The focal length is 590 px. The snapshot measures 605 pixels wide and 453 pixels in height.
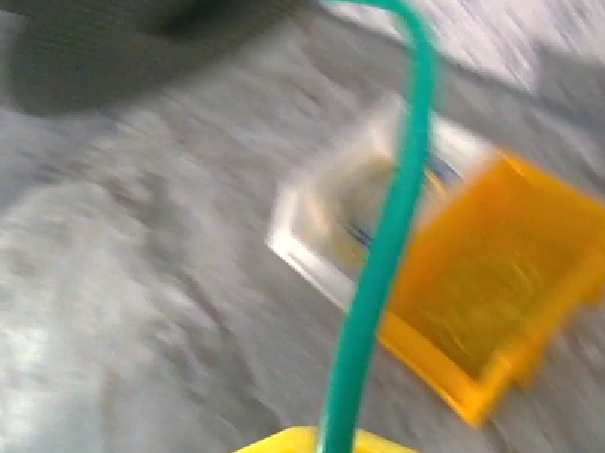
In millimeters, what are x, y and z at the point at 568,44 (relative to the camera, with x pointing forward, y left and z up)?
(542, -249, 171)

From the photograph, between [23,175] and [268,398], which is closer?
[268,398]

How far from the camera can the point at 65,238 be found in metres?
0.68

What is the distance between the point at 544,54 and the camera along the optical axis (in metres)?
0.57

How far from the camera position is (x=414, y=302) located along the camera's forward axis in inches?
19.13

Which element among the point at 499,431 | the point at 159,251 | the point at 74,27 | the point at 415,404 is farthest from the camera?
the point at 159,251

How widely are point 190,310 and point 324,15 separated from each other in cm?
46.4

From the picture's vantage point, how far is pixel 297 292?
54.7 cm

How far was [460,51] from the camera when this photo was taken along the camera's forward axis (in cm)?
66.3

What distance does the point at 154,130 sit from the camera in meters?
0.76

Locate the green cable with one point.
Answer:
[381,245]

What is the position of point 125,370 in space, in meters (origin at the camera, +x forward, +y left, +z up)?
(0.549, 0.166, -0.135)

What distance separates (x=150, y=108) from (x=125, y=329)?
1.107ft

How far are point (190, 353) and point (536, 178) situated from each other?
336 millimetres

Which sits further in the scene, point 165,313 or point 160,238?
point 160,238

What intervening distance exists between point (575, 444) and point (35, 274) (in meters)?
0.56

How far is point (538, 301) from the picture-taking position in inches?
17.95

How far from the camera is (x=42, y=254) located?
2.217 feet
